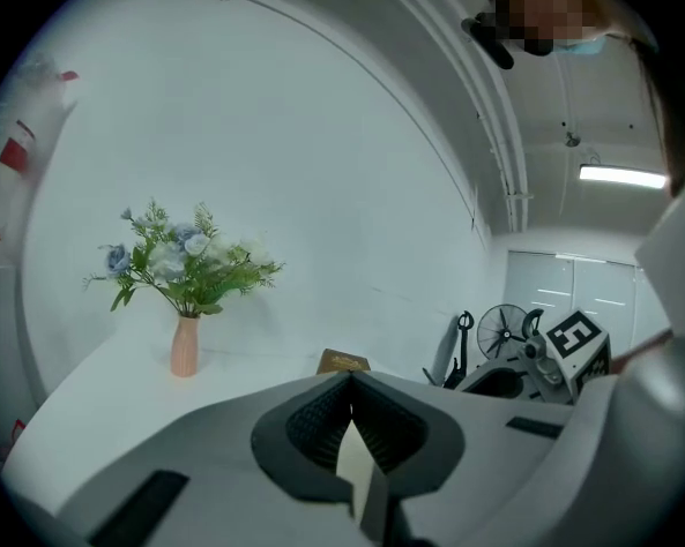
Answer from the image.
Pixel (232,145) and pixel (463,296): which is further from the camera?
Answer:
Pixel (463,296), it's more distant.
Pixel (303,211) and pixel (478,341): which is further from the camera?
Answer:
Pixel (478,341), it's more distant.
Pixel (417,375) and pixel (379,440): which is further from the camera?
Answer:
Pixel (417,375), it's more distant.
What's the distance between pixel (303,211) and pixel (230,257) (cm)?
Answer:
Straight line: 31.1 centimeters.
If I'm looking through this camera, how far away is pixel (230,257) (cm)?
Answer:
It's about 30.0 centimeters away.
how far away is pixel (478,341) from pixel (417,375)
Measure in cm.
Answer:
My estimate is 141.7 centimeters.
